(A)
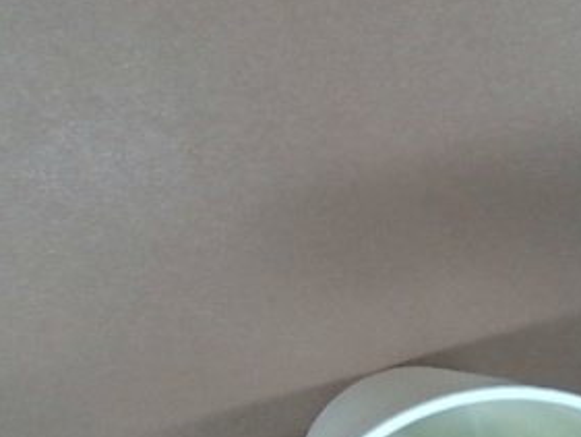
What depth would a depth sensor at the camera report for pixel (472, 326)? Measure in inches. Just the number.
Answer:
7.8
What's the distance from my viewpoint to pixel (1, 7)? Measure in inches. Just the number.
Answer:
7.9
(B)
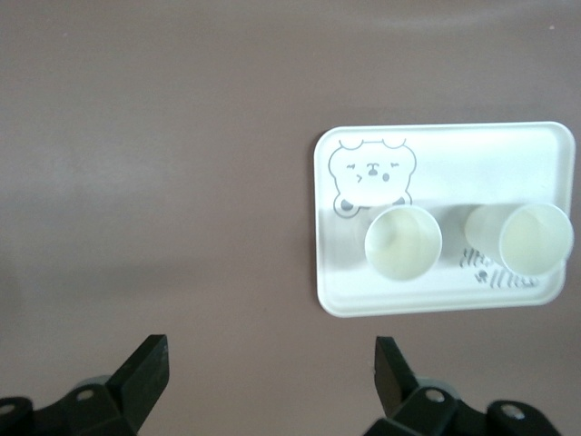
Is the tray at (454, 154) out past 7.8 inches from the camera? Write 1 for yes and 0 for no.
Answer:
1
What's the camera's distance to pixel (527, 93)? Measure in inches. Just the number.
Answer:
16.0
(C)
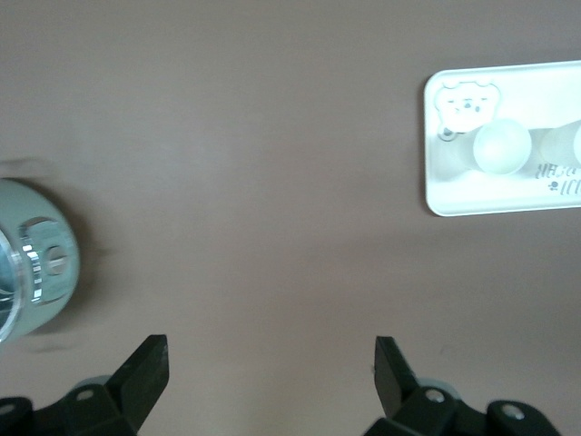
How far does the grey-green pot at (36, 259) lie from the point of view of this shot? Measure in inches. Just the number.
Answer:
18.3
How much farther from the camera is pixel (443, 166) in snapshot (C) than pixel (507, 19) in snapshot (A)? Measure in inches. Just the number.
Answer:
14.0
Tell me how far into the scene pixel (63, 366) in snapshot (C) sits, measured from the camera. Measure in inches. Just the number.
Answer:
23.9
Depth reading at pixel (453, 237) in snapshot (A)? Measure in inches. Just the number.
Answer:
7.8
